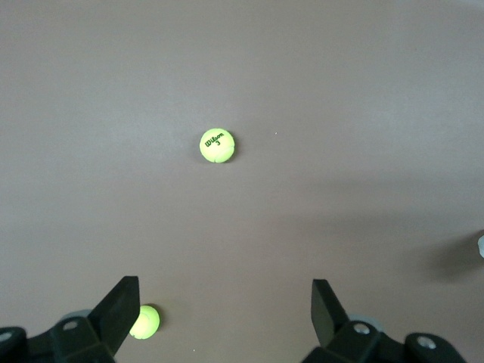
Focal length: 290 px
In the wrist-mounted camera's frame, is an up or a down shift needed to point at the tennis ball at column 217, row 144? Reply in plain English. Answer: For the jaws to point directly at the tennis ball at column 217, row 144, the camera frame direction is up.
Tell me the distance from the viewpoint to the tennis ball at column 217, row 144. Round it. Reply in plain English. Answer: Relative to the camera, the tennis ball at column 217, row 144 sits at a depth of 56 cm.
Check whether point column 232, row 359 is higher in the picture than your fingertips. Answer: No.
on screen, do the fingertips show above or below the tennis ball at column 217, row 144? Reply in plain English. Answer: In the photo, the fingertips are below the tennis ball at column 217, row 144.
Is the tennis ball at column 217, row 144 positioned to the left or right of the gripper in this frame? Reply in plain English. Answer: From the hand's current position, the tennis ball at column 217, row 144 is to the left.
